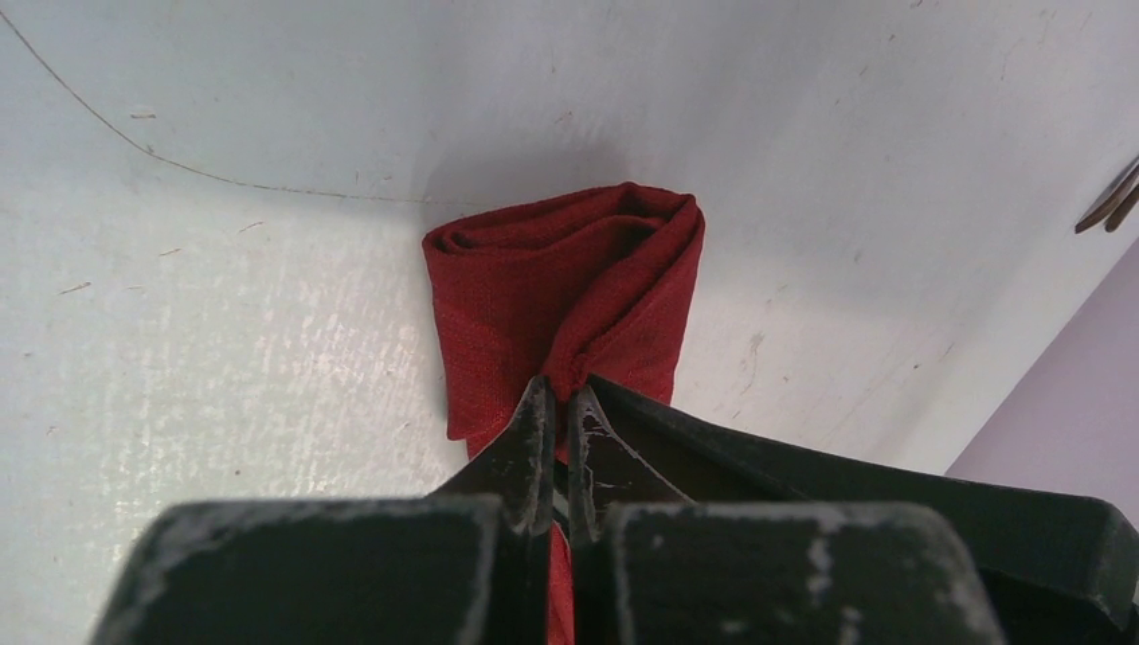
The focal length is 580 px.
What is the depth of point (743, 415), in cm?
32.3
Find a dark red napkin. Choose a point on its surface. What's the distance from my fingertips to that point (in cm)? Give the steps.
Where the fingertips would meet: at (566, 394), depth ≈ 14.9 cm
Dark red napkin: at (563, 272), depth ≈ 15.8 cm
Forward = object depth - fingertip depth = 15.8 - 14.9 = 0.9 cm
Right of the fingertips ≈ -0.1 cm
Down from the fingertips ≈ -3.2 cm
Total distance = sqrt(forward^2 + right^2 + down^2) = sqrt(0.9^2 + (-0.1)^2 + (-3.2)^2) = 3.3 cm
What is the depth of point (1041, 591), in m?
0.100
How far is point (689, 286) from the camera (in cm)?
17.7
